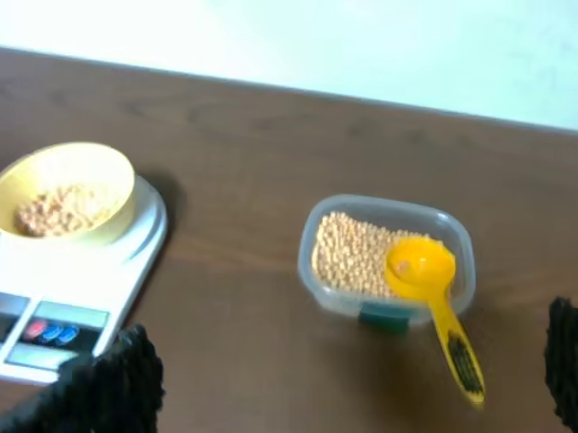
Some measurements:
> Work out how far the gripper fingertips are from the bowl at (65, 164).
about 16.0 inches
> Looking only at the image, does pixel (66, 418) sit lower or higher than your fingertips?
lower
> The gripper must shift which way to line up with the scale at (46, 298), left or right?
left
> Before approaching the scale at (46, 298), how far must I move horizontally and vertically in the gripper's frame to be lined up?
left by 10.4 inches, down by 5.6 inches
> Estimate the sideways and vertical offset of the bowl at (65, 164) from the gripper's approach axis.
left by 10.8 inches, down by 1.7 inches
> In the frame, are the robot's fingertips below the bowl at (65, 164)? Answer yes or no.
yes
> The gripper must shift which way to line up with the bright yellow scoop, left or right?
right
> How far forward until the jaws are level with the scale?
about 8.3 inches
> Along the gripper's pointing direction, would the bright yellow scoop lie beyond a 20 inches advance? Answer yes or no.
no
